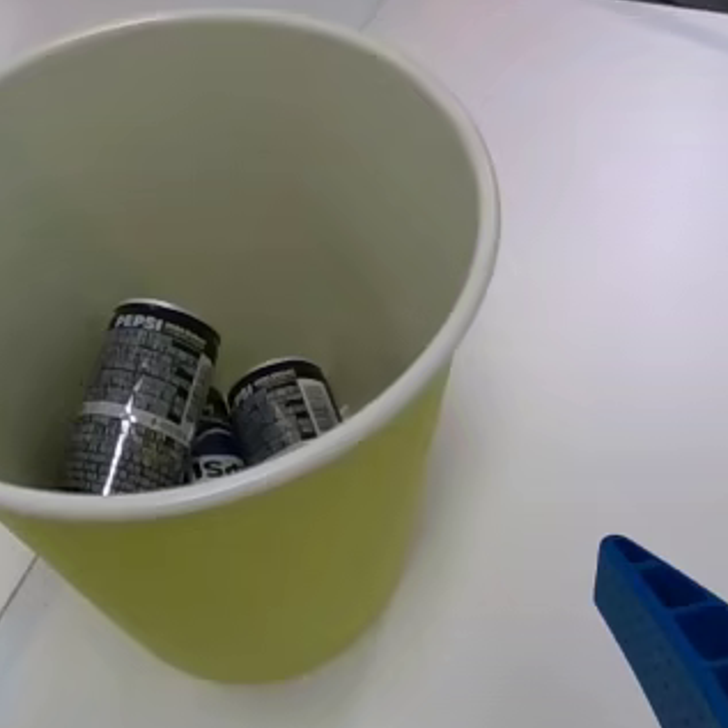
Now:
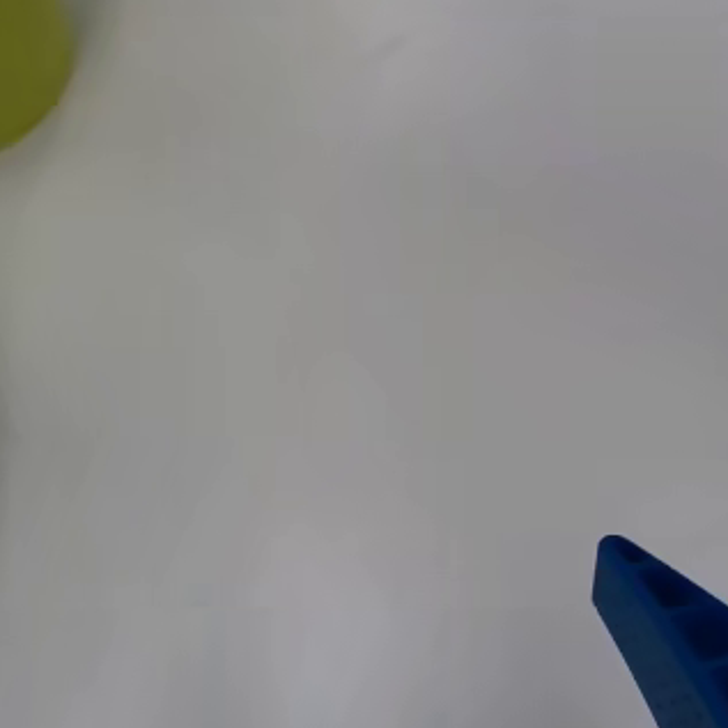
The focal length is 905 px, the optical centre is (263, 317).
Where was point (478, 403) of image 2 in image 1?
out of view
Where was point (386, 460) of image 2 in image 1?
out of view
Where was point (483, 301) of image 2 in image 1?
out of view
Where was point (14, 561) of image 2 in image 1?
out of view
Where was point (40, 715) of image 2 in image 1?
out of view
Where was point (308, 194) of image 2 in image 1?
out of view
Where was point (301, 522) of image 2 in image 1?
out of view
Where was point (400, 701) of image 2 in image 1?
out of view
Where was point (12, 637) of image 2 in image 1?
out of view
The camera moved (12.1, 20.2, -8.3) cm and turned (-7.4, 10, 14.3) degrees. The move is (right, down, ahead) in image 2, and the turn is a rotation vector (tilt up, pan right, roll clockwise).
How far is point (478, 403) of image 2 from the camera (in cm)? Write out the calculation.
In image 1: out of view, so can't triangulate
Depth ≈ 40.4 cm
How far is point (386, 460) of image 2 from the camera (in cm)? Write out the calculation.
In image 1: out of view, so can't triangulate
Depth ≈ 39.6 cm
